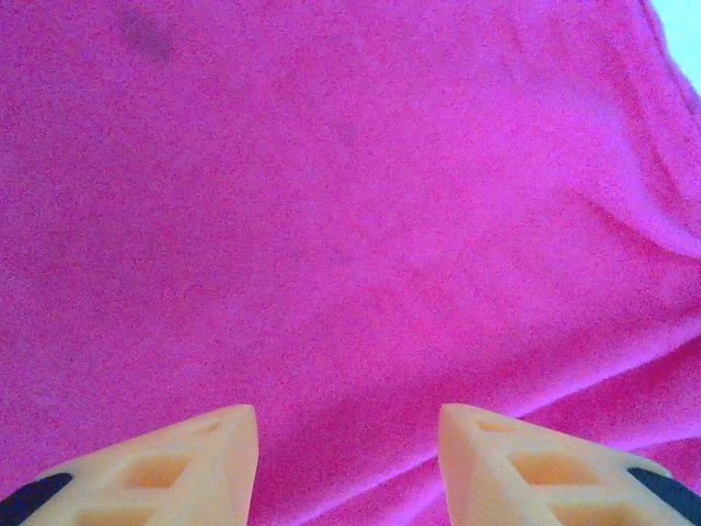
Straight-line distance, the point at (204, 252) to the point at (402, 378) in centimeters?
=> 8.8 cm.
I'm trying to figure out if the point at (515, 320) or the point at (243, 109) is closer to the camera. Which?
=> The point at (243, 109).
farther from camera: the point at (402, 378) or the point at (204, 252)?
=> The point at (402, 378).
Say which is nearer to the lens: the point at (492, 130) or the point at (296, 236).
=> The point at (296, 236).
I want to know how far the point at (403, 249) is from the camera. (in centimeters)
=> 14.7 cm.
